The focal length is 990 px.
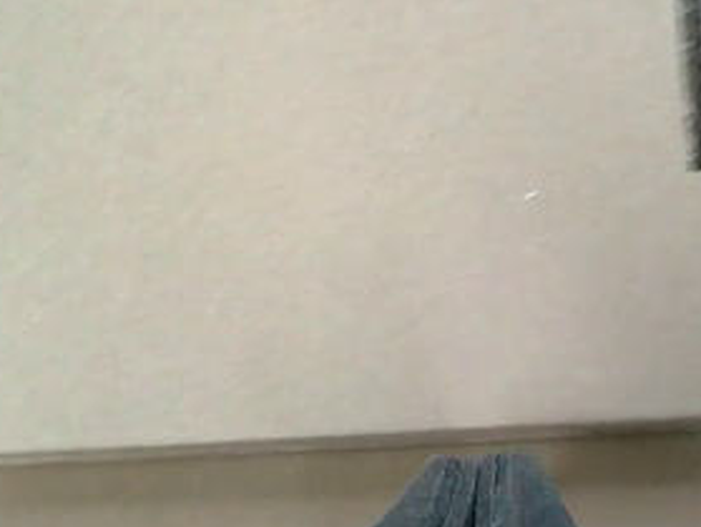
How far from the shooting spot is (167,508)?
19.3 centimetres

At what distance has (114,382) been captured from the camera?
0.19 meters

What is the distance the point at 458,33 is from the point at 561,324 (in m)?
0.06

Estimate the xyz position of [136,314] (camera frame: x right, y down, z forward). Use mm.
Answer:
(-39, 10, 192)

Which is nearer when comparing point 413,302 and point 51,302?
point 413,302

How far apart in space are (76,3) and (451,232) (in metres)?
0.09

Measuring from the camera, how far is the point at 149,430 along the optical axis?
18.8 cm

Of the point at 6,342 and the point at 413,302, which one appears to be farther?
the point at 6,342

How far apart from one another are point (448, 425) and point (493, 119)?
54 millimetres

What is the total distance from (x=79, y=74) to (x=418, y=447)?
0.10 meters

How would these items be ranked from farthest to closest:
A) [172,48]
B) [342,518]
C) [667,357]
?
[172,48], [342,518], [667,357]

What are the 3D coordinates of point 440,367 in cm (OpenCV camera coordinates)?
(1.6, 1.8, 17.0)

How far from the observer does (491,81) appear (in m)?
0.17

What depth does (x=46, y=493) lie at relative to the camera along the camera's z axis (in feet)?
0.67

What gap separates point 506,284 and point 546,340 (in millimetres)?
12

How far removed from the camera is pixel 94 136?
0.661ft

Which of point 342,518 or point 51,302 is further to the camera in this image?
point 51,302

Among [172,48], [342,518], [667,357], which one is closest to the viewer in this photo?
[667,357]

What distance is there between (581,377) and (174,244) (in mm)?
80

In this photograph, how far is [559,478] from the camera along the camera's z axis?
0.562 feet

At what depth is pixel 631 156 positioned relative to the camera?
0.535 ft

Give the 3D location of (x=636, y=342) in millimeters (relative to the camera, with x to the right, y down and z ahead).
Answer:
(47, 13, 158)

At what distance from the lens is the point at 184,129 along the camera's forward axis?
0.20 metres
